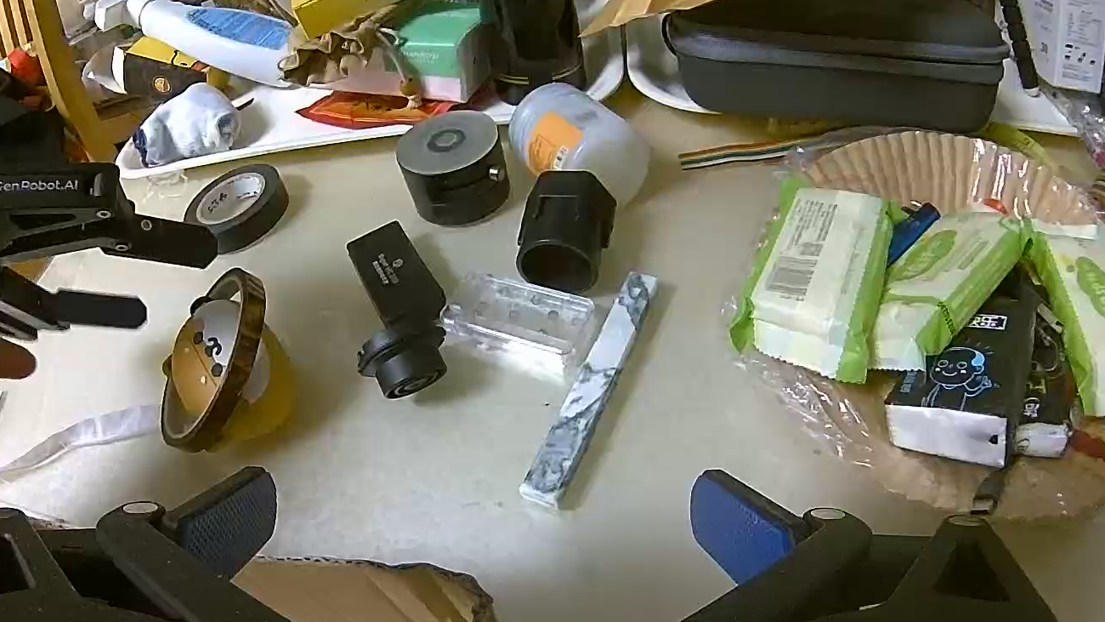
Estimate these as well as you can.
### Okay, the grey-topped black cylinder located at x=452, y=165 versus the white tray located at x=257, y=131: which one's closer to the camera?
The grey-topped black cylinder, by the look of it.

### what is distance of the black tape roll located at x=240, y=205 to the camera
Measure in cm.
The depth is 40.1 cm.

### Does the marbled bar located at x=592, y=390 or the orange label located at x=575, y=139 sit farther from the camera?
My answer is the orange label.

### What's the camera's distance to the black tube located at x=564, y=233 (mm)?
281 mm or so.

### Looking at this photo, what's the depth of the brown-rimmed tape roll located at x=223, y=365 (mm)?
The camera is 256 mm from the brown-rimmed tape roll located at x=223, y=365.

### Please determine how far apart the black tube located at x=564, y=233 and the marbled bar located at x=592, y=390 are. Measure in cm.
They're about 7.2 cm apart.

